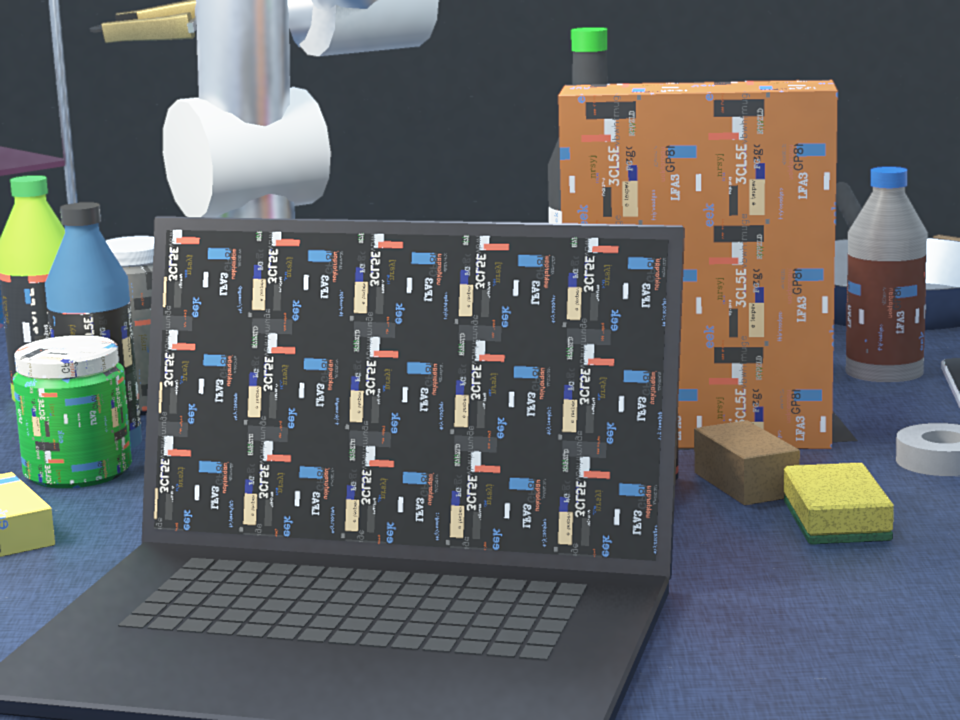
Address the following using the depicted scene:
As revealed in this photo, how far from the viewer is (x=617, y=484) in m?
1.175

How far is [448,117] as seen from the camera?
4.991 metres

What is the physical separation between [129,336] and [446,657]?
0.528 meters

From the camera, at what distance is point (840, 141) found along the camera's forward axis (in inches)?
194.85

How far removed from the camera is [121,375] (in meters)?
1.414

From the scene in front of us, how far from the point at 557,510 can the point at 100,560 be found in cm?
31.6

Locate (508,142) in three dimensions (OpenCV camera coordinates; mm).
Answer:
(76, -581, 5000)

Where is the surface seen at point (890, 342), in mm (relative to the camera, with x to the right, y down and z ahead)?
(350, -15, 1593)

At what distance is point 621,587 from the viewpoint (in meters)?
1.151

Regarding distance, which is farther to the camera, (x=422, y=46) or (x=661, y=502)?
(x=422, y=46)

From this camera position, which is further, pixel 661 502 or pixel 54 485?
pixel 54 485

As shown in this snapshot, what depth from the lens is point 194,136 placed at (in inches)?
65.55

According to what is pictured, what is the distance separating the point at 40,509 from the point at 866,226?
0.729m

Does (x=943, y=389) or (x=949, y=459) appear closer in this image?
(x=949, y=459)

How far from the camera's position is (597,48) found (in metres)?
1.579

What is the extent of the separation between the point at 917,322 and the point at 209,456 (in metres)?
0.662

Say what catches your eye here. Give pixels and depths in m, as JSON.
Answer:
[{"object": "bottle", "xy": [886, 284], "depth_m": 1.580}, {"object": "box", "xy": [738, 233], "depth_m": 1.396}]

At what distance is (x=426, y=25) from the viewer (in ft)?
6.218
